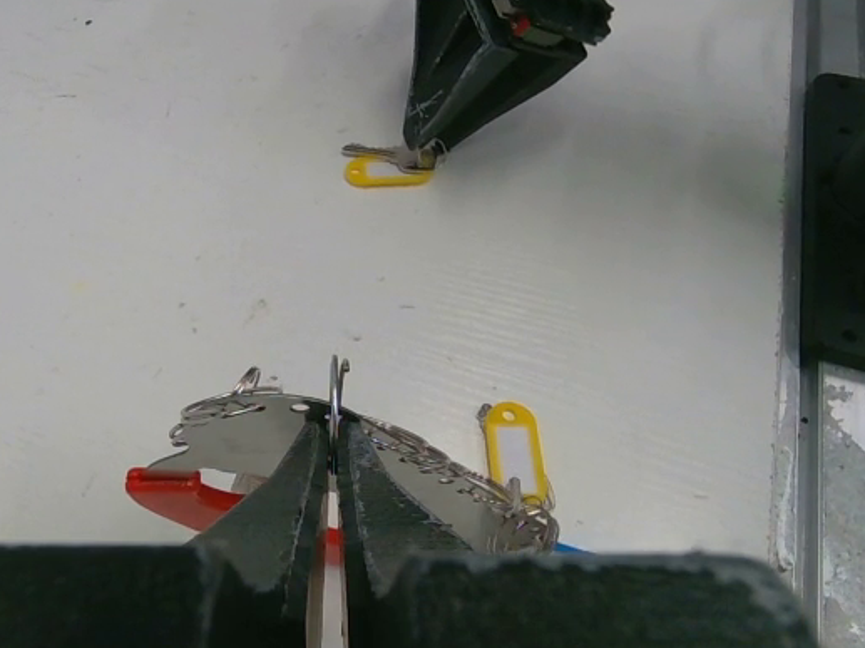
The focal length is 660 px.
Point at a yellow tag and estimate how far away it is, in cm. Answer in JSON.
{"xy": [512, 442], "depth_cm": 27.8}
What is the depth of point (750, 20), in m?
0.41
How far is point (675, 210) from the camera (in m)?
0.34
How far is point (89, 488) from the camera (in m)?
0.28
